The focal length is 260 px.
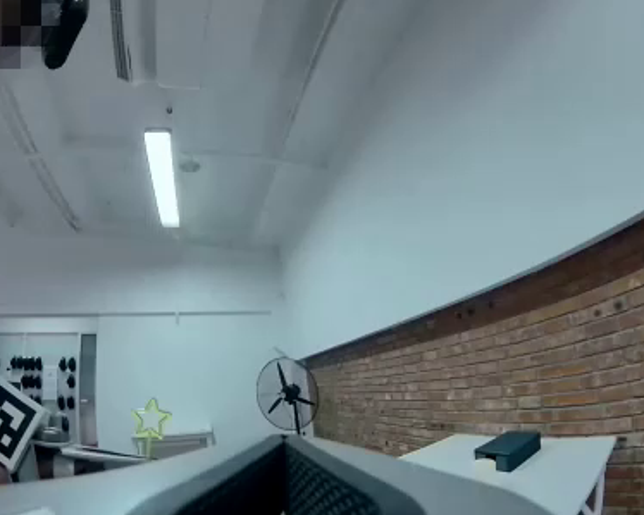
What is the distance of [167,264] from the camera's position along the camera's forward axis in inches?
120.30

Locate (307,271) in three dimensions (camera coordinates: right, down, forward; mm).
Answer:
(-154, 144, 2789)

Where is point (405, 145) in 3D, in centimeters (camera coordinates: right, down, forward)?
(50.3, -67.8, 154.8)

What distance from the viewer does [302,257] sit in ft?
9.68

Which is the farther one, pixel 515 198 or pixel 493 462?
pixel 515 198

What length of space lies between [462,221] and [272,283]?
2.71 meters

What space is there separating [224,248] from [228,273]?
14.64 inches

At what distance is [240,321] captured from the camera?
3073 millimetres

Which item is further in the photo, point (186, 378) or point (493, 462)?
point (186, 378)

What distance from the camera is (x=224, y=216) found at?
9.974 feet

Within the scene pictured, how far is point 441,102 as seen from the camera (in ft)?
4.22

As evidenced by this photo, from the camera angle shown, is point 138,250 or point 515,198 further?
point 138,250

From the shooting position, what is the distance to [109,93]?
5.164 feet

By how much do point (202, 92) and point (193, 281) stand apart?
7.168 feet

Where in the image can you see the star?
(150, 422)

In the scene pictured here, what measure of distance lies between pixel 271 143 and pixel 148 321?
2428 mm

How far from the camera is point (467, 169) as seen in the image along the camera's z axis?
1.16 metres

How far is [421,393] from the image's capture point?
4.650 feet
